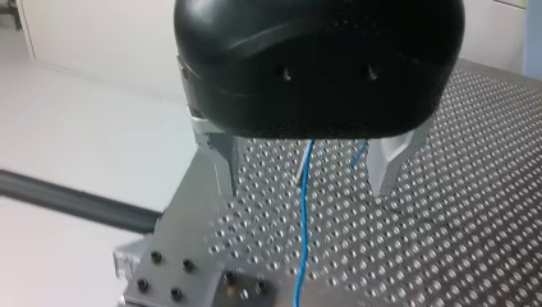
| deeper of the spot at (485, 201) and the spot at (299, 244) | spot at (485, 201) |
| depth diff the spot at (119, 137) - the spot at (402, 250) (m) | 1.06 |
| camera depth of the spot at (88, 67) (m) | 1.68 |
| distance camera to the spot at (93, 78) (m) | 1.71 |
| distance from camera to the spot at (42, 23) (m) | 1.58 |
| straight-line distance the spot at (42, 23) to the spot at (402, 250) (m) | 1.71 |
